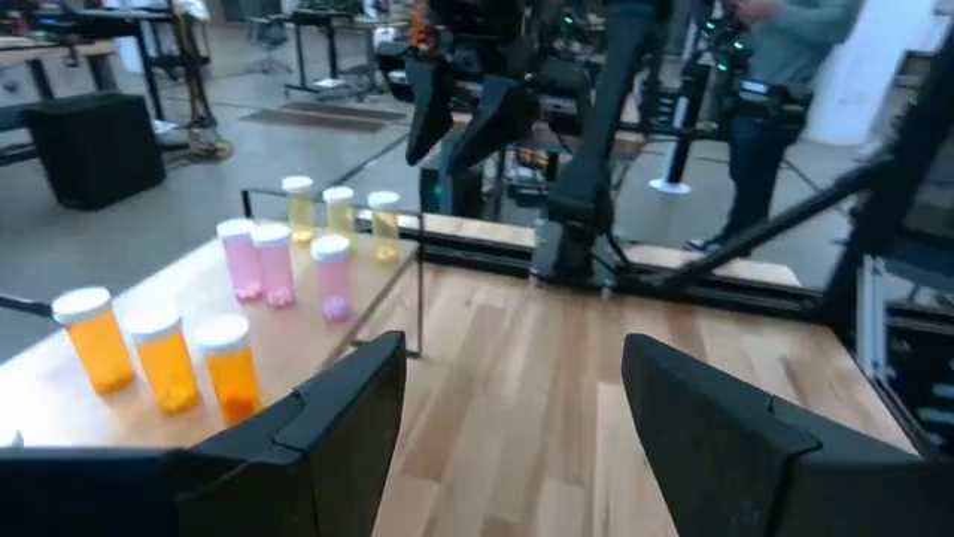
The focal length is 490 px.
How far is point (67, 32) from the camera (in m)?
2.875
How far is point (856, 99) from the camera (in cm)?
376.7
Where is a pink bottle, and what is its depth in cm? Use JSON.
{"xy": [270, 233], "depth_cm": 36.5}
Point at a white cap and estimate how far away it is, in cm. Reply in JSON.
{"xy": [81, 305], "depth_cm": 27.0}
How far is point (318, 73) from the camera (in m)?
4.858
